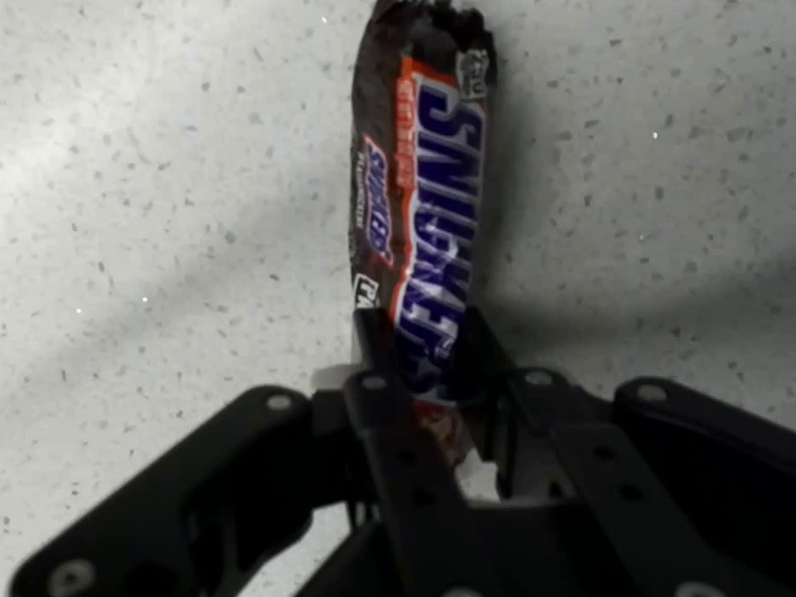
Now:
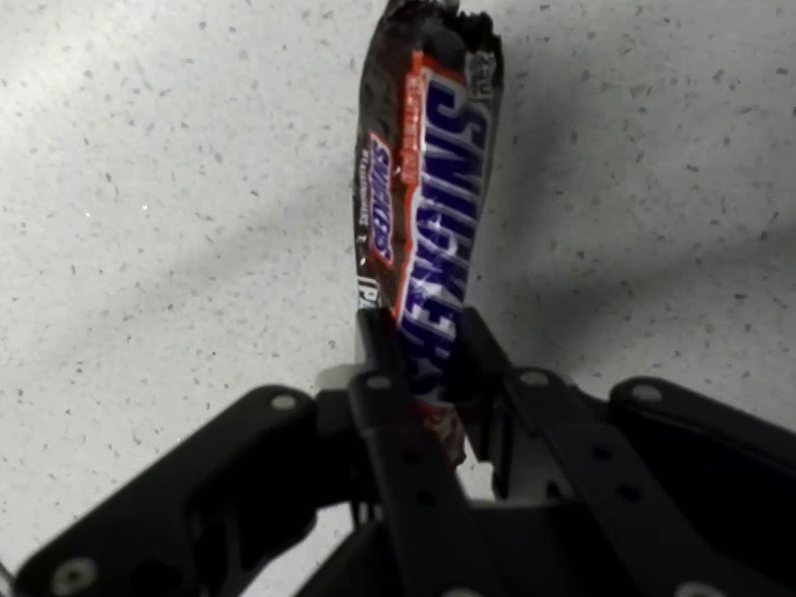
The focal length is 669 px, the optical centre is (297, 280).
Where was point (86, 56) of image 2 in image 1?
[71, 130]
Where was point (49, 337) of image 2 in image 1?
[39, 455]
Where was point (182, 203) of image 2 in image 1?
[189, 293]
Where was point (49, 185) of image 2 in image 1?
[33, 279]
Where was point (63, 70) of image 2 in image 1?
[45, 146]
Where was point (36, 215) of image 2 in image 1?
[18, 314]
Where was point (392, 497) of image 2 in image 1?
on the gripper
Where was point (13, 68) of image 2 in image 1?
out of view
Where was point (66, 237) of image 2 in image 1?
[54, 339]
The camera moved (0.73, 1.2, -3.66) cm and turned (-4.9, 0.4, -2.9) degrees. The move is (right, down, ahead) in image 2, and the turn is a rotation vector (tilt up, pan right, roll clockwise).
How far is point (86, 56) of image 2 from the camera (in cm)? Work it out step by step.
Match in image 1: (71, 130)
Lens distortion: small
With the camera's turn undone = (71, 130) rotated by (4.9, -0.4, 2.9) degrees = (70, 56)
Parallax in x = 70 - 86 = -16 px
Pixels from centre = 70 - 297 = -227 px
Depth = (focal length * move right - pixels from centre * move ahead) / parallax = (669 * 0.73 - (-227) * (-3.66)) / (-16) = (488.37 - 830.82) / (-16) = -342.45 / (-16) = 21.4 cm
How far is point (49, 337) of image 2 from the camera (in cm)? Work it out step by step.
Match in image 1: (39, 455)
Lens distortion: small
With the camera's turn undone = (39, 455) rotated by (4.9, -0.4, 2.9) degrees = (31, 382)
Parallax in y = 382 - 337 = 45 px
Pixels from centre = 382 - 280 = 102 px
Depth = (focal length * move down - pixels from centre * move ahead) / parallax = (669 * 1.2 - 102 * (-3.66)) / 45 = (802.8 - (-373.32)) / 45 = 1176.12 / 45 = 26.1 cm
